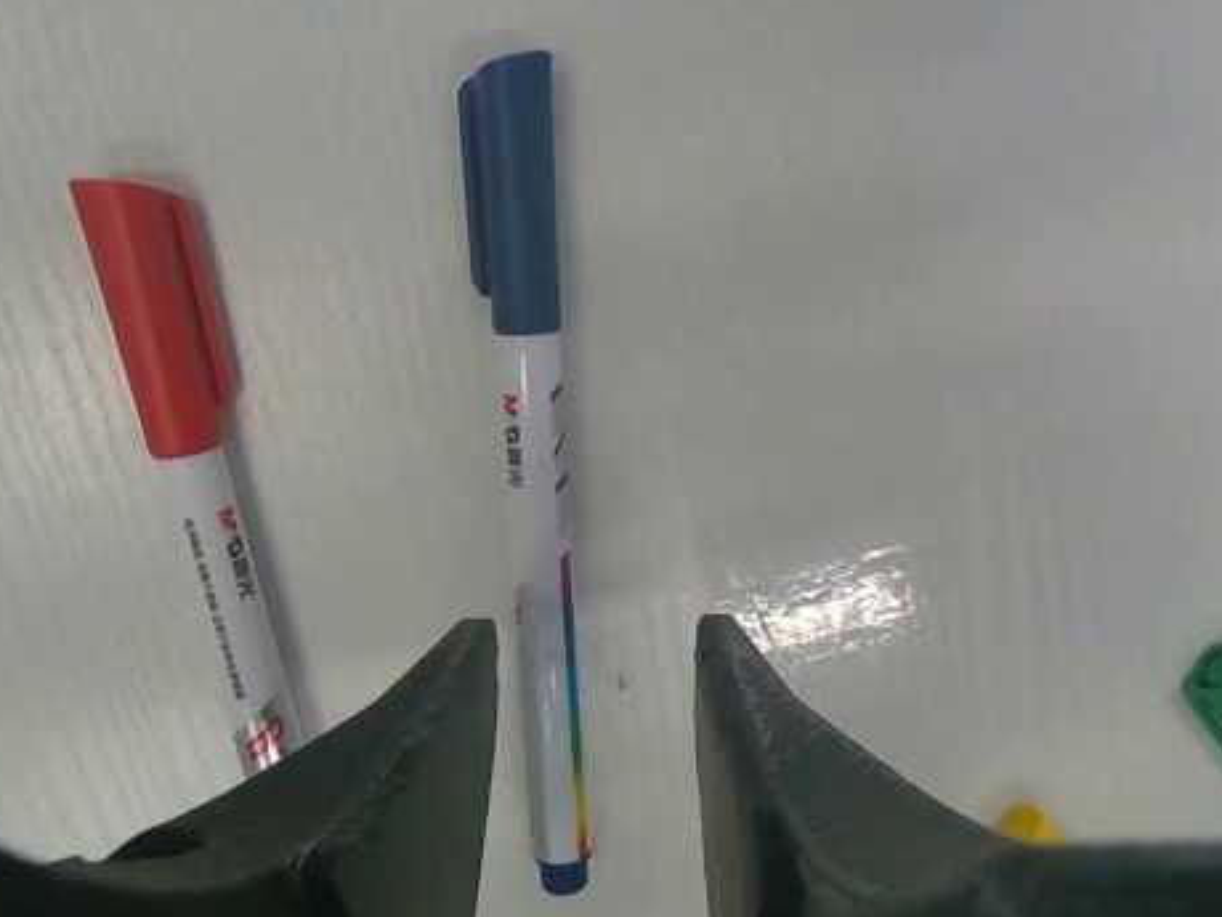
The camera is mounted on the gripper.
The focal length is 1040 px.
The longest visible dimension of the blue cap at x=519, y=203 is 4 cm.
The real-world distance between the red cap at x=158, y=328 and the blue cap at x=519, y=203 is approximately 6 cm.
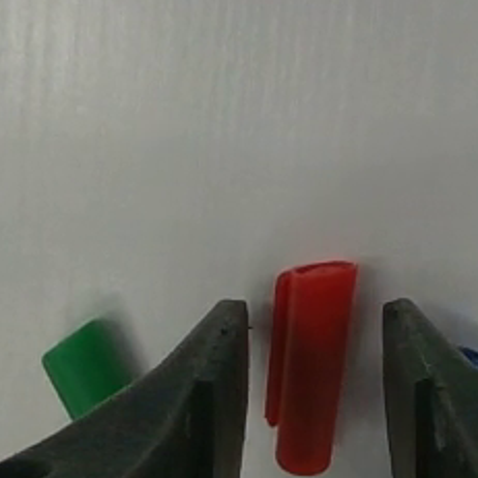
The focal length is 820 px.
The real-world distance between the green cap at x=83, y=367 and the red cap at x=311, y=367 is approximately 4 cm.
